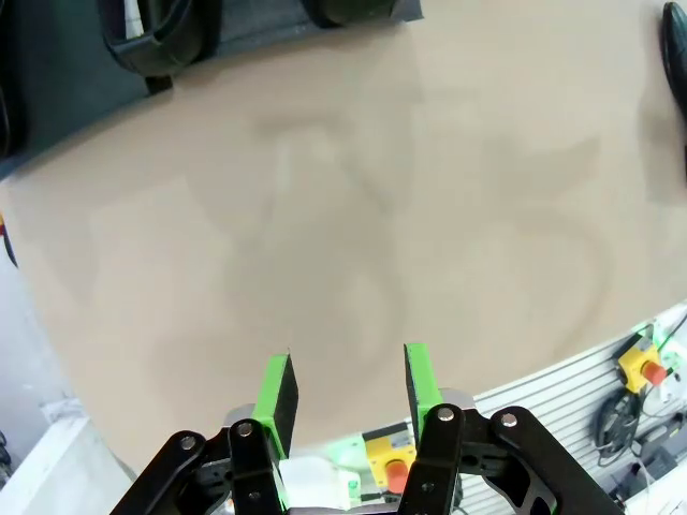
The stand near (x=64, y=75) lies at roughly 23.2 centimetres from the camera.
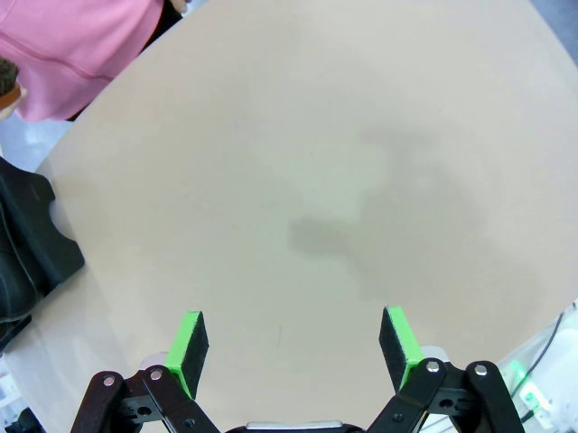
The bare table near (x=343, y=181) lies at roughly 34.8 centimetres from the camera.
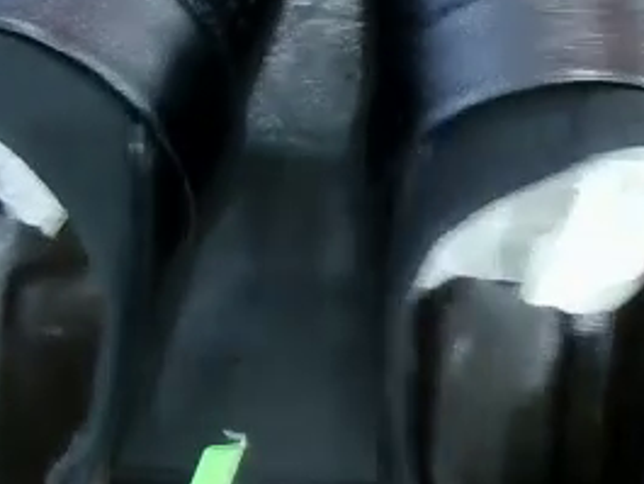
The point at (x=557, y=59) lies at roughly 14.1 centimetres from the camera.
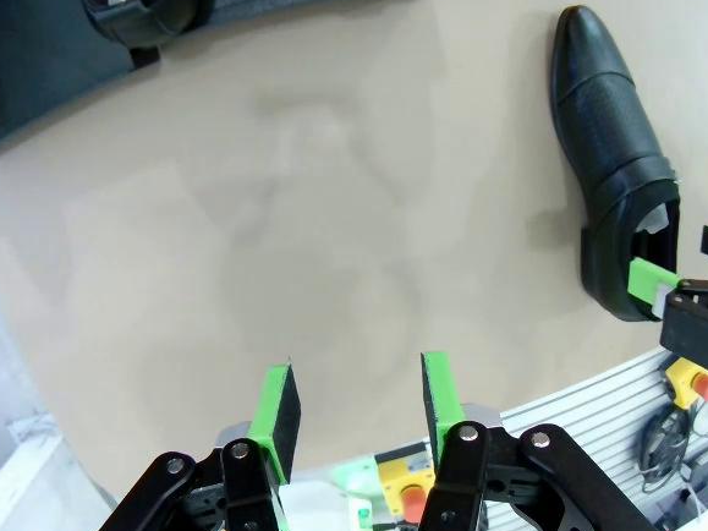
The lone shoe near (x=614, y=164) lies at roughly 30.1 centimetres from the camera.
